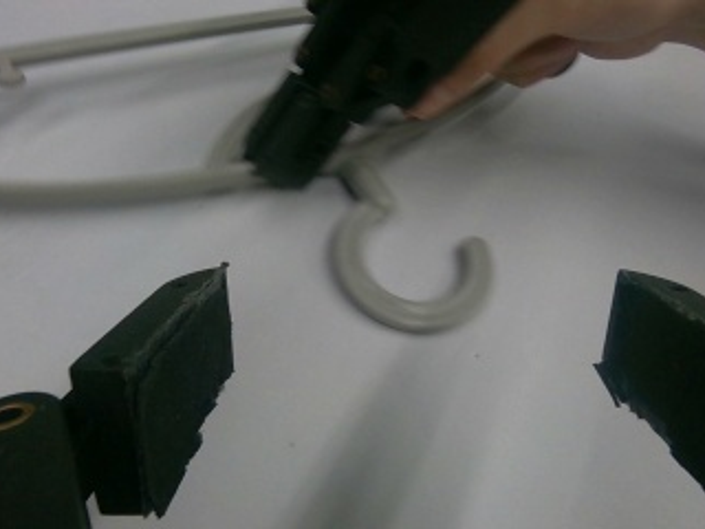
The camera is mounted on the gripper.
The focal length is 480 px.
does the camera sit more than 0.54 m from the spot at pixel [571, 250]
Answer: No
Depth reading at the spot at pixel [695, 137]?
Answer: 0.276 m
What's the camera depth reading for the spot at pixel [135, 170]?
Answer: 0.215 m
